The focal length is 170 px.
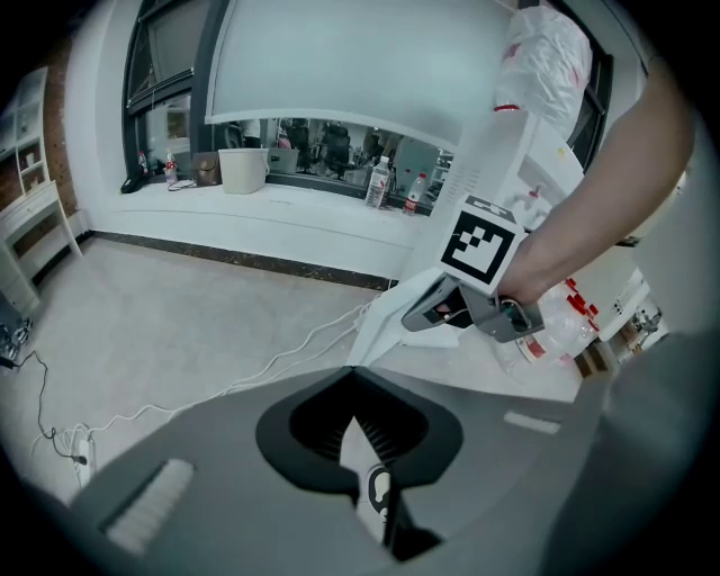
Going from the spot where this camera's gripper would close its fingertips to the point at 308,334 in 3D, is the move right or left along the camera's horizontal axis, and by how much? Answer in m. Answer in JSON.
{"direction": "left", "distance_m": 0.193}

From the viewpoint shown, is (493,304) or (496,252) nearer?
(496,252)

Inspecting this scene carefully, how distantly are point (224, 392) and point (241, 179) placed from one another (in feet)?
2.655

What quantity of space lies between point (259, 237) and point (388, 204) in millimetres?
683

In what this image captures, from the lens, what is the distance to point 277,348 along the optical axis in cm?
56.2

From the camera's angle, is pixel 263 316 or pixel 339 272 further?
pixel 339 272

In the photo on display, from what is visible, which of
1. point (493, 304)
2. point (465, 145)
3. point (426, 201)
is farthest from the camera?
point (426, 201)

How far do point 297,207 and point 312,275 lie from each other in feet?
1.122

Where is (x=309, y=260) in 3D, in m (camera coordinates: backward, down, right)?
(-0.794, -0.122, -0.223)

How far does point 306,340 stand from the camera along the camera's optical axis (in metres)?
0.613

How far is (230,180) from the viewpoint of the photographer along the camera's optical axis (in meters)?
0.561

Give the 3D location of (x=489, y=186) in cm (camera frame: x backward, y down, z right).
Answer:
(-30.8, -23.8, 31.9)

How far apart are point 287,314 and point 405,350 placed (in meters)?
0.521

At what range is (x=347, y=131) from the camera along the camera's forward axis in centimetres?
73.6

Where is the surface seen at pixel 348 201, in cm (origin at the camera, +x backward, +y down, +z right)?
(-76.1, -40.1, -3.8)

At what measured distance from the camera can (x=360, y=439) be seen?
0.407m

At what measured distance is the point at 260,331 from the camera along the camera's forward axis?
0.591m

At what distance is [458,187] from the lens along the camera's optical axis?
425 mm

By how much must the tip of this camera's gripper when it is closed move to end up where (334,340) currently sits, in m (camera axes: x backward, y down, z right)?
(-0.530, 0.160, -0.092)

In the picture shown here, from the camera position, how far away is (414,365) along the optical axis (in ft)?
2.084

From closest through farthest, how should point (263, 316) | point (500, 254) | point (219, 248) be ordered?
point (500, 254)
point (263, 316)
point (219, 248)

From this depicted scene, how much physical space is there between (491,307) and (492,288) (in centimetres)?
2.9

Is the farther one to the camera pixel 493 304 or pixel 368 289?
pixel 368 289

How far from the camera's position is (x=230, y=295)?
2.189 ft

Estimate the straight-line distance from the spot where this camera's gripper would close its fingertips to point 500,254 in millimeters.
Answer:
142

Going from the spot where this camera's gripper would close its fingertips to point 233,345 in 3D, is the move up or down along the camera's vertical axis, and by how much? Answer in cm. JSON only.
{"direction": "down", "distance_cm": 16.5}

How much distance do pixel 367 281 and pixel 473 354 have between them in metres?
0.666
